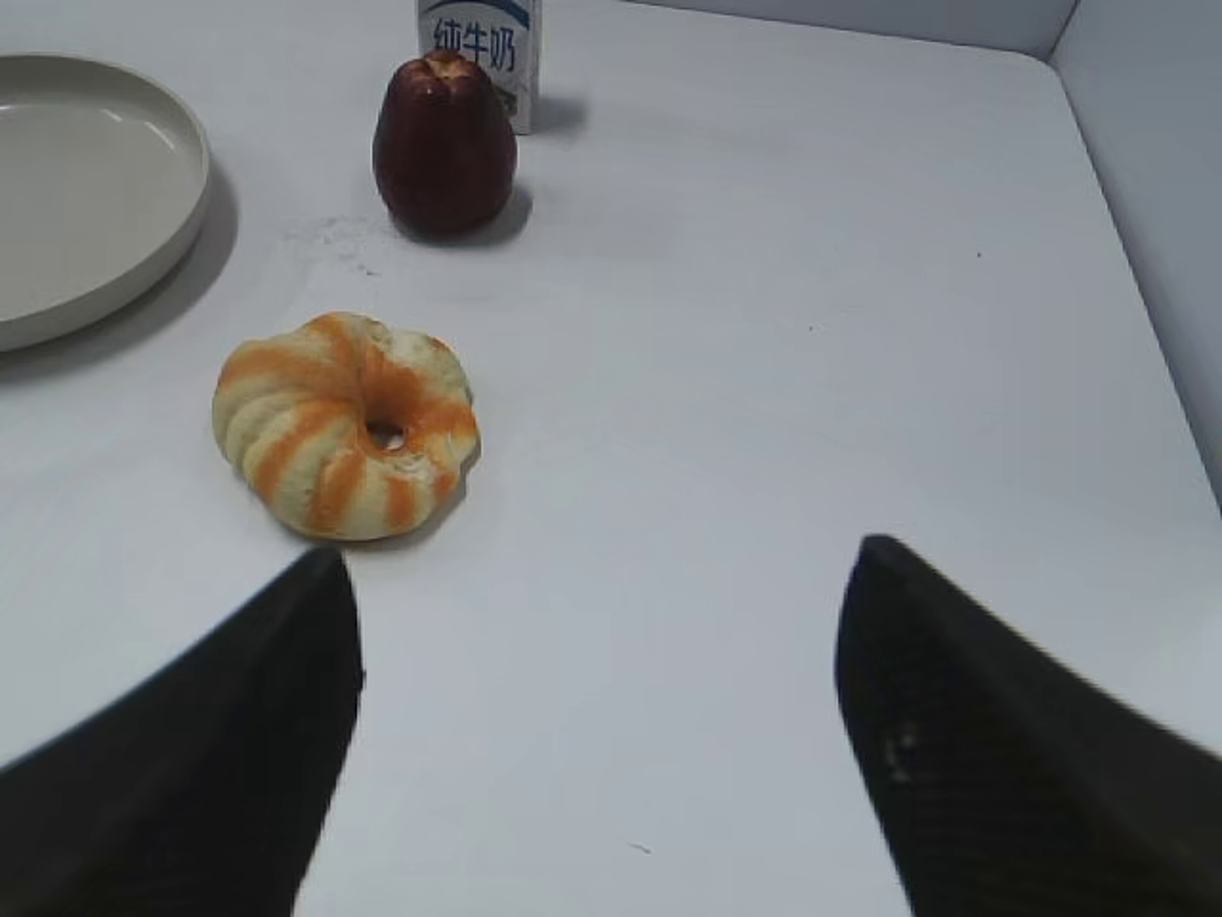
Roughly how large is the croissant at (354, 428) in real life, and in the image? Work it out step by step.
Actual span ~ 10.3 cm
Edges: (233, 469), (471, 390)
Apparent span = sqrt((471 - 233)**2 + (469 - 390)**2) = 251 px
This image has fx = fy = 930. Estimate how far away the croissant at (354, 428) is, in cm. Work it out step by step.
Depth = focal length * actual span / apparent span = 930 * 10.3 / 251 = 38.2 cm
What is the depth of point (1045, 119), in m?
0.607
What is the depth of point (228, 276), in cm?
49.7
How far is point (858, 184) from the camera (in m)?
0.562
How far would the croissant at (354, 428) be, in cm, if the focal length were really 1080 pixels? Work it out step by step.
Depth = focal length * actual span / apparent span = 1080 * 10.3 / 251 = 44.3 cm
